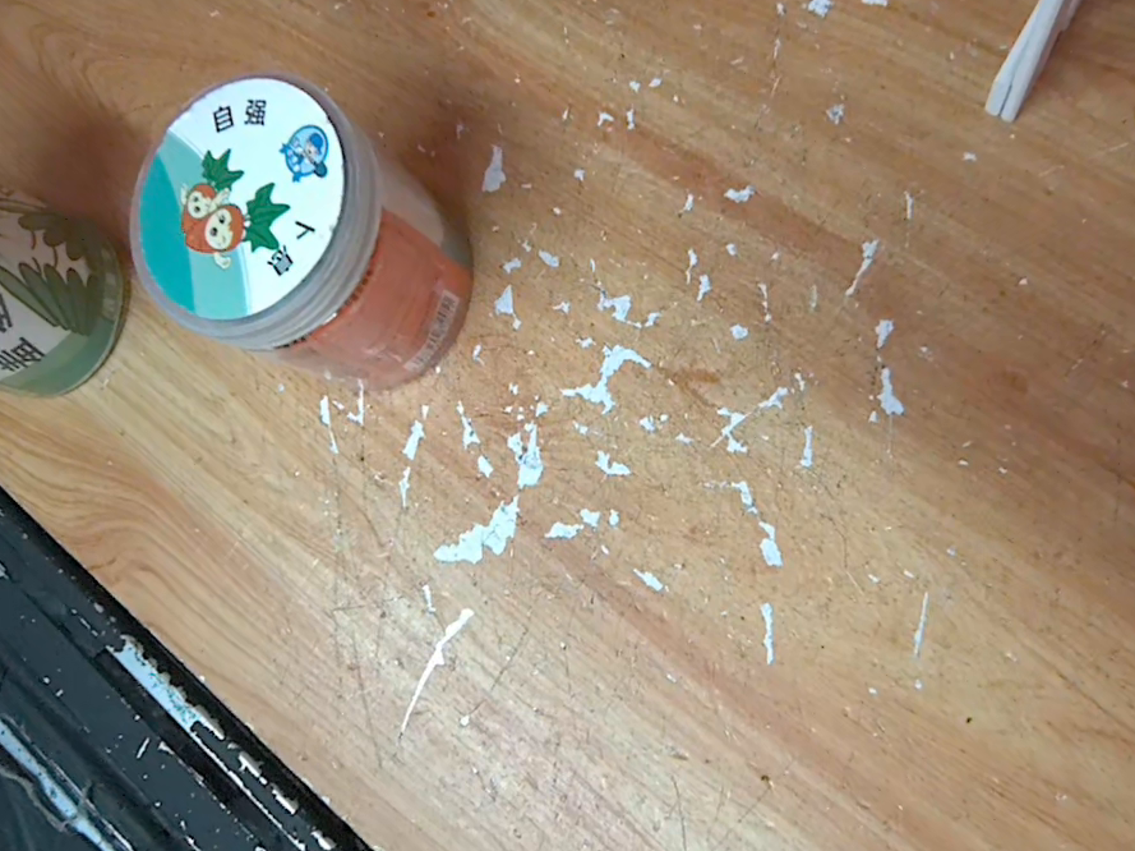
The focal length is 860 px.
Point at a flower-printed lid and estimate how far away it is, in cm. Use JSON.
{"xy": [248, 165], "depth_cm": 27.3}
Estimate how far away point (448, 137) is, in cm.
35.9
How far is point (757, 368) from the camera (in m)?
0.314
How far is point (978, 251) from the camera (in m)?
0.301
